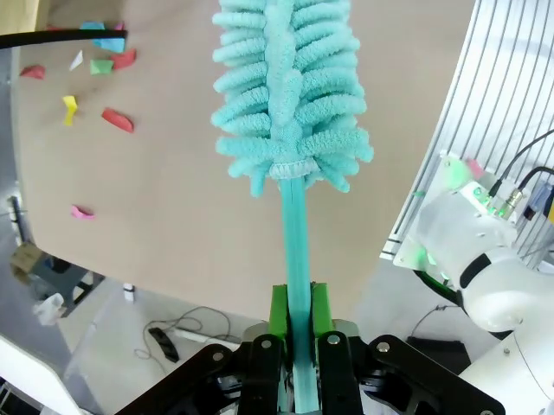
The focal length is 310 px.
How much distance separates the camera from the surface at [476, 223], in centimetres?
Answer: approximately 43.0 cm
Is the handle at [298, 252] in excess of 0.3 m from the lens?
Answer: no
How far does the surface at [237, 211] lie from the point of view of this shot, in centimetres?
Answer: approximately 41.2 cm
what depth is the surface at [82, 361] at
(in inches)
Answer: approximately 91.2 in
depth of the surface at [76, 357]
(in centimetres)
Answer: approximately 109.7 cm
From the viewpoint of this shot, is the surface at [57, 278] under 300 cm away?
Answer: yes
